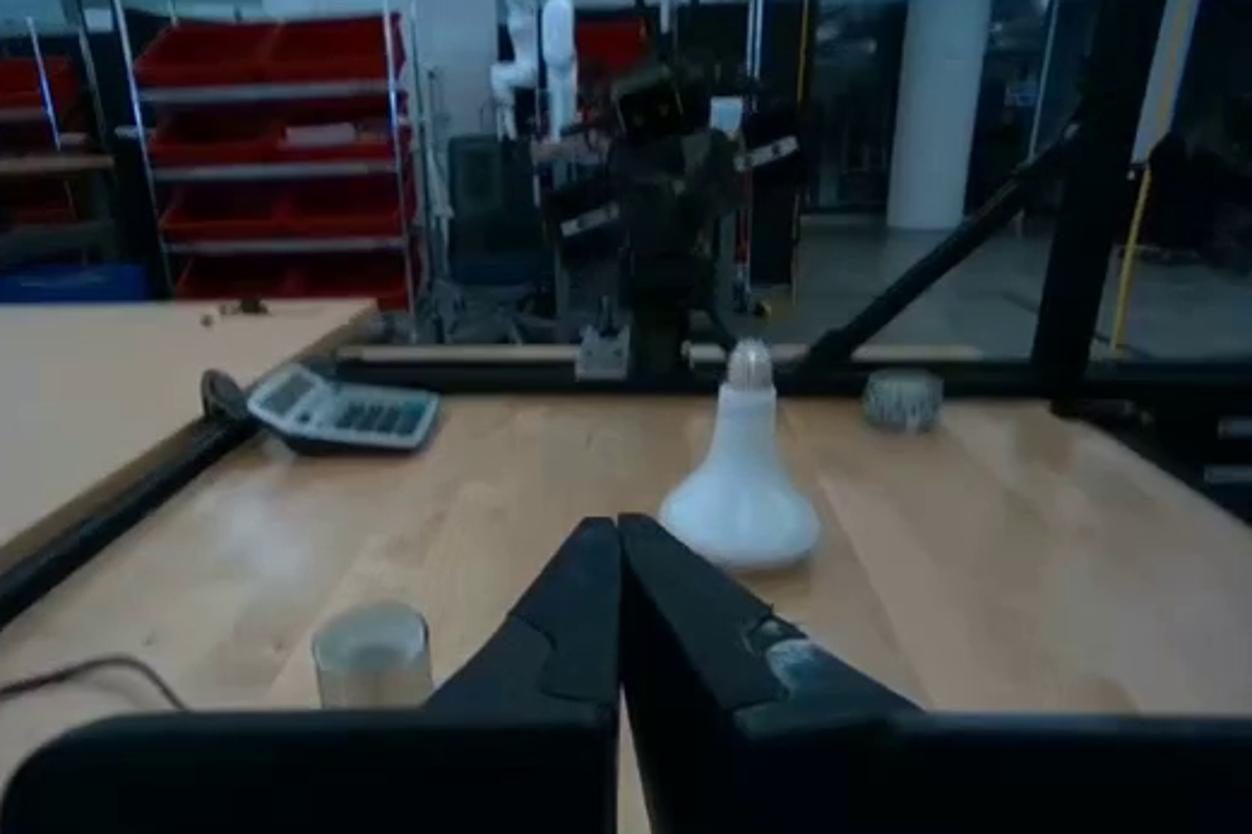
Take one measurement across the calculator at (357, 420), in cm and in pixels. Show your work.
Real span ≈ 15.2 cm
Edge pixels: (248, 398), (429, 435)
Apparent span = √((429 − 248)² + (435 − 398)²) = 185 px
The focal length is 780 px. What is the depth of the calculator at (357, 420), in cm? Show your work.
Depth = focal length × real span ÷ apparent span = 780 × 15.2 ÷ 185 = 64.1 cm
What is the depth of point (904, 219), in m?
5.16
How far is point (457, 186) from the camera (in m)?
3.55
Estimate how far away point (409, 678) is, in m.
0.26
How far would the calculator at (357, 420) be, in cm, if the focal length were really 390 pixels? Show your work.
Depth = focal length × real span ÷ apparent span = 390 × 15.2 ÷ 185 = 32.0 cm
